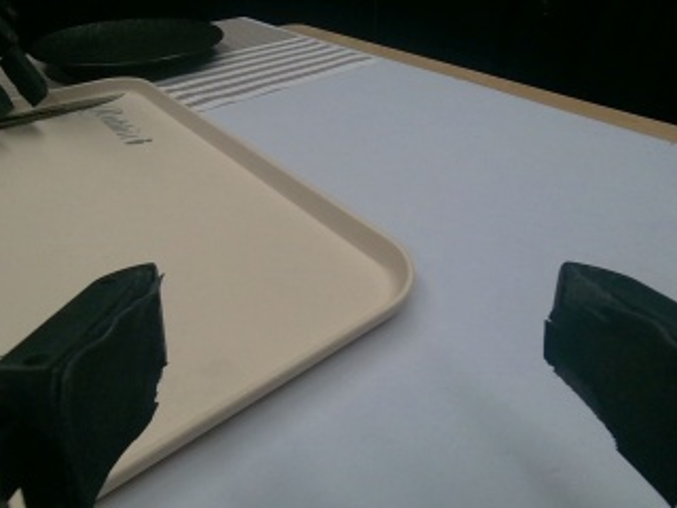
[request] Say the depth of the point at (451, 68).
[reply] approximately 50.2 cm
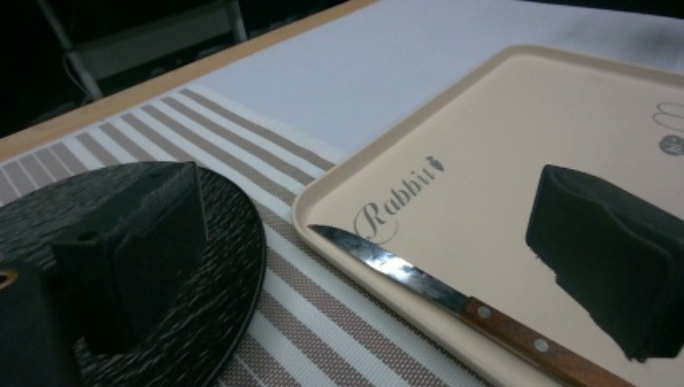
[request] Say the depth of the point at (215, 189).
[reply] approximately 24.2 cm
